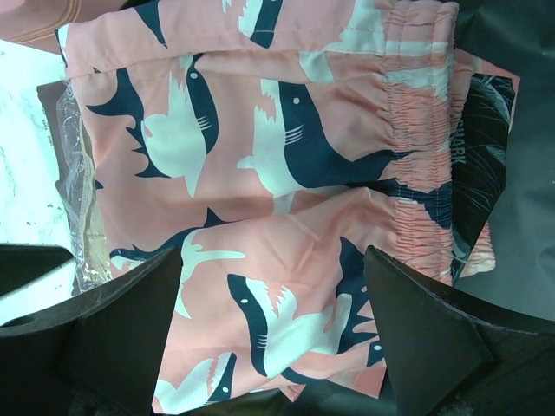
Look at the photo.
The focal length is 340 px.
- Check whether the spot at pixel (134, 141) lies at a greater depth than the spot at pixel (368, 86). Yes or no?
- yes
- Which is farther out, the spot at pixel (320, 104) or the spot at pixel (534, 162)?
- the spot at pixel (534, 162)
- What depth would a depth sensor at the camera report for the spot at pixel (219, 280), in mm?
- 215 millimetres
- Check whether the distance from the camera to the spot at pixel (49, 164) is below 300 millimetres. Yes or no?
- no
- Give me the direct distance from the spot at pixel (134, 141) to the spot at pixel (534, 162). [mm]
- 309 millimetres
